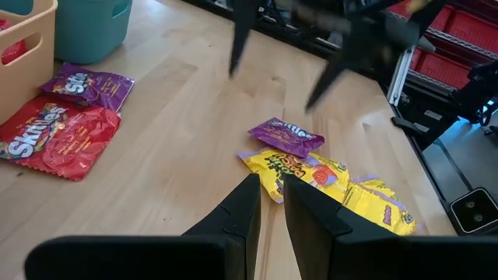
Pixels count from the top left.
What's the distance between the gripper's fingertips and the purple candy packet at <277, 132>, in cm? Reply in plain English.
The distance from the fingertips to the purple candy packet at <277, 132> is 19.0cm.

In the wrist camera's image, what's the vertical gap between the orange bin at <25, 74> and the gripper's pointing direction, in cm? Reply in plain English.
Looking through the wrist camera, the vertical separation between the gripper's forward line and the orange bin at <25, 74> is 3.9cm up.

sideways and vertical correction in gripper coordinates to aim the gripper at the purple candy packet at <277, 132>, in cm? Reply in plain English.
Aligning the claw with the purple candy packet at <277, 132> in the tool frame takes 2.0cm right and 3.4cm down.

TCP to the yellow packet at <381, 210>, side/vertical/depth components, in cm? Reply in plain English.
The gripper-frame move from the fingertips to the yellow packet at <381, 210> is 11.9cm right, 9.3cm down and 11.5cm forward.

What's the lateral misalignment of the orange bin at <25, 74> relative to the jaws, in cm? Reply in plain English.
Lining my fingers up with the orange bin at <25, 74> takes a sideways move of 19.2cm left.

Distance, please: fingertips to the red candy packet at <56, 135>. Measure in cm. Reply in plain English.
From the end effector fingertips to the red candy packet at <56, 135> it is 19.1cm.

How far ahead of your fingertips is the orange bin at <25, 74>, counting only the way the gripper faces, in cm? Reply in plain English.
Looking down the gripper's axis, the fingertips are behind the orange bin at <25, 74> by 11.0cm.

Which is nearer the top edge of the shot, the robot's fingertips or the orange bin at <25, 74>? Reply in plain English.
The orange bin at <25, 74> is nearer the top of the shot than the robot's fingertips.

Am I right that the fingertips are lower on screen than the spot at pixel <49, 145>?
Yes.

